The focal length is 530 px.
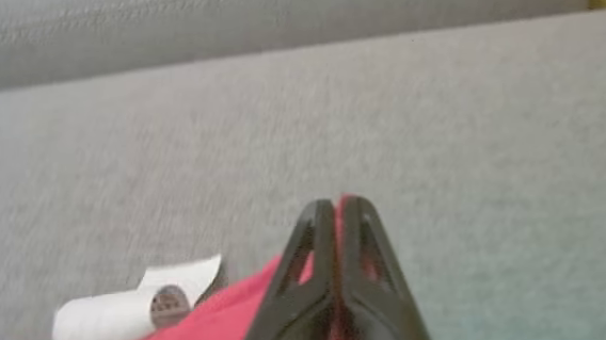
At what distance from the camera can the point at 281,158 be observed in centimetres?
19.5

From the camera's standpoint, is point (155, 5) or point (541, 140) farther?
point (155, 5)

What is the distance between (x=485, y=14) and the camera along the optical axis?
35.5 cm

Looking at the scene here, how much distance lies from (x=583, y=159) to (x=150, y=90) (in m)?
0.191

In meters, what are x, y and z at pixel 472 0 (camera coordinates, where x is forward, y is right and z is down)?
(0.352, 0.115, -0.115)

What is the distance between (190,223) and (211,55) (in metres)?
0.219

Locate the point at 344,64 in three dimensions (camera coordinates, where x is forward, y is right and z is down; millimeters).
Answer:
(242, 19, -49)

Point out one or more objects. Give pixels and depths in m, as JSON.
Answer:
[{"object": "small white curled label", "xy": [128, 307], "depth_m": 0.150}]

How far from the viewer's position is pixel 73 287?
169mm

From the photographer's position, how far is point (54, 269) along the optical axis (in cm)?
17.6

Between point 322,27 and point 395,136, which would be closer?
point 395,136

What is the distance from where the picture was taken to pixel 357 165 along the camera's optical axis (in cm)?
18.6

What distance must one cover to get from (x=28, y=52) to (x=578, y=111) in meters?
0.363

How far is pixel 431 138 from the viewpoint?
19.0cm

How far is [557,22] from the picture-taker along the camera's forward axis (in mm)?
247

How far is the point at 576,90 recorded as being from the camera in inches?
7.76

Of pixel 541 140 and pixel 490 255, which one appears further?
pixel 541 140

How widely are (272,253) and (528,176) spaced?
0.087m
